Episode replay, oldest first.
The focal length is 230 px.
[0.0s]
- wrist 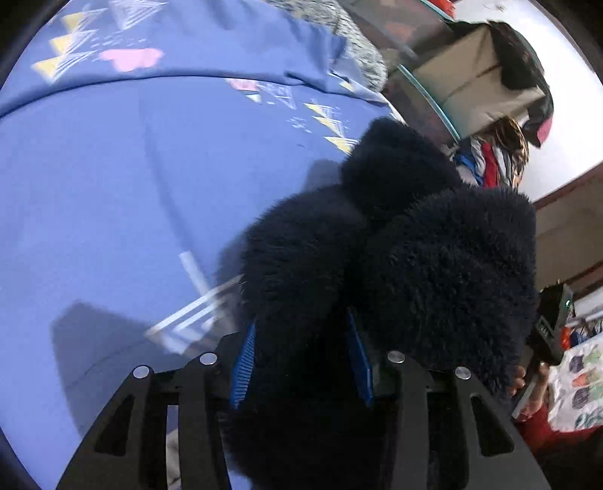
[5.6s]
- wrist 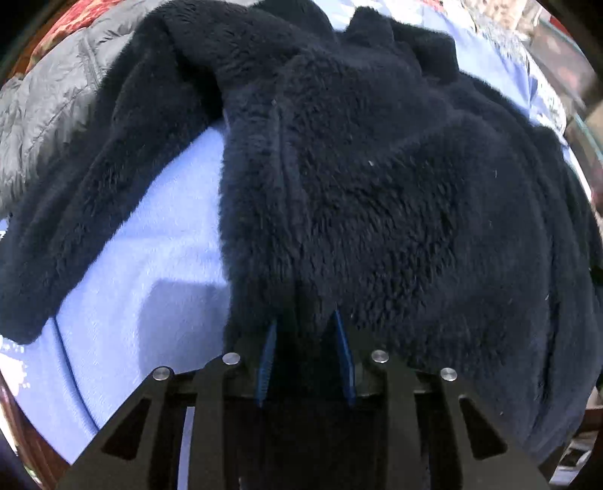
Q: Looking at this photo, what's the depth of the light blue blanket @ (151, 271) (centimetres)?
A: 12
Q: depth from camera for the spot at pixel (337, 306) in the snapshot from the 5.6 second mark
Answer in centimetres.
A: 12
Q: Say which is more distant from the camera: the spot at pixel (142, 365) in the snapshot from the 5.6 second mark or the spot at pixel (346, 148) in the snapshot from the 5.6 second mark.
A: spot at pixel (346, 148) in the snapshot from the 5.6 second mark
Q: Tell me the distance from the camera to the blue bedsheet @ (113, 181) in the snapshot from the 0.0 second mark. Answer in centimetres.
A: 11
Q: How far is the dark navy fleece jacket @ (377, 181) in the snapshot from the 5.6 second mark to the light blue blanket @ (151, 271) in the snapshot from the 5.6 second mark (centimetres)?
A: 15
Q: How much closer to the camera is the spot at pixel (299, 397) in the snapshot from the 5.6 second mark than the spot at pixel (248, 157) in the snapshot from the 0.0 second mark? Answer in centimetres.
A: 8
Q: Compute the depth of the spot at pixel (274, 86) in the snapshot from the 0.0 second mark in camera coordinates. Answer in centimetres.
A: 26
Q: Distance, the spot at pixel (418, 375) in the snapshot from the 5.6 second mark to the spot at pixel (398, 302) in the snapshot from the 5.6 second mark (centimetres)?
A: 6
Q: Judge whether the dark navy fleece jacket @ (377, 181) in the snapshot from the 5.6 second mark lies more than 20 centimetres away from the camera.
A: no
